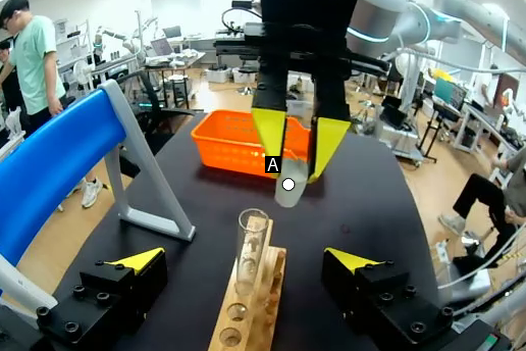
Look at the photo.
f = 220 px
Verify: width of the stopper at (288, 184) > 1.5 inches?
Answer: Nope
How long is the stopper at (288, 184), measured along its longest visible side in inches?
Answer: 1.2 inches
